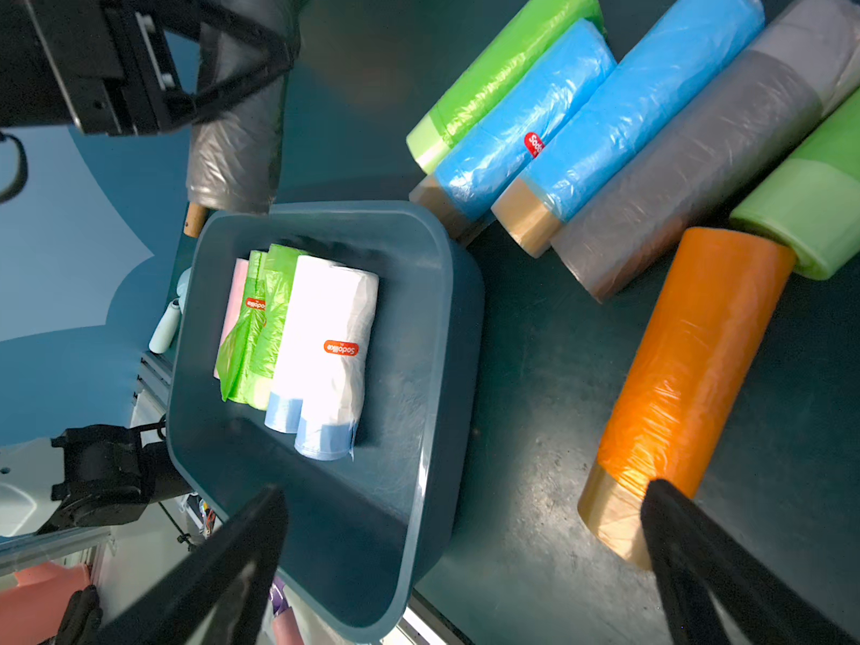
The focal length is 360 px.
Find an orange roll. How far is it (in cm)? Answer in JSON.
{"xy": [730, 272], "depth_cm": 15.8}
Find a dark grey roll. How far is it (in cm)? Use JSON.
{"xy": [819, 50], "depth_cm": 14.9}
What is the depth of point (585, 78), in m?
0.210
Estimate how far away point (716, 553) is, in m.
0.071
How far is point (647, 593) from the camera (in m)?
0.194
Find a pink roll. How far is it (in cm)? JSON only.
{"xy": [235, 296], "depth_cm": 40.0}
